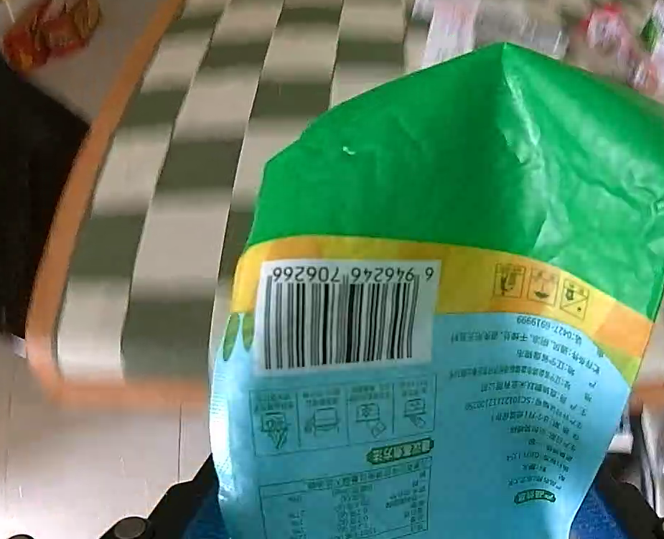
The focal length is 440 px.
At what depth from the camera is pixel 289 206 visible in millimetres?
72

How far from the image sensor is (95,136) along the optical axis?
42.9 centimetres

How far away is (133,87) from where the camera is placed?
0.46 metres

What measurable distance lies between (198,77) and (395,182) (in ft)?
1.53

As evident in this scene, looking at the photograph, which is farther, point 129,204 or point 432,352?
point 129,204

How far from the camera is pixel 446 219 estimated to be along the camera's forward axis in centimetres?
7.4

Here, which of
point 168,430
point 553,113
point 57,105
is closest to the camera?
point 553,113

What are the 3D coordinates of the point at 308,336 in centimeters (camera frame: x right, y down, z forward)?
(-0.4, 1.1, 7.3)

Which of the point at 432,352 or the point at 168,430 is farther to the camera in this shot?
the point at 168,430

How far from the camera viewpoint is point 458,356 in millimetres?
78

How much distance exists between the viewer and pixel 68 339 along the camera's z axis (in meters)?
0.33

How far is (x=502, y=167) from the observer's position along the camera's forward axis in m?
0.07

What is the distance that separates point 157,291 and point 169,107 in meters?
0.22

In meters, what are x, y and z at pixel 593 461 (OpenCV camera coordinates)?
(0.058, 0.043, 0.080)

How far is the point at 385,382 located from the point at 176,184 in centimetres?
36.7

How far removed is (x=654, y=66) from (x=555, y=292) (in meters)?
0.68

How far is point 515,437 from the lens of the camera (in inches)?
3.20

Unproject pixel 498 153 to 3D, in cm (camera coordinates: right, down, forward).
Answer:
(2.9, -2.1, 7.3)

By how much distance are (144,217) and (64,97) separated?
5.529 feet

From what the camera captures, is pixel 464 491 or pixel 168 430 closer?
pixel 464 491

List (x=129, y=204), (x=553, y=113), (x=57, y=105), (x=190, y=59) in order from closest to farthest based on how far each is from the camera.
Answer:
(x=553, y=113)
(x=129, y=204)
(x=190, y=59)
(x=57, y=105)

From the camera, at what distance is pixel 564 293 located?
7.4 centimetres

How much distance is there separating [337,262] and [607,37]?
0.65m
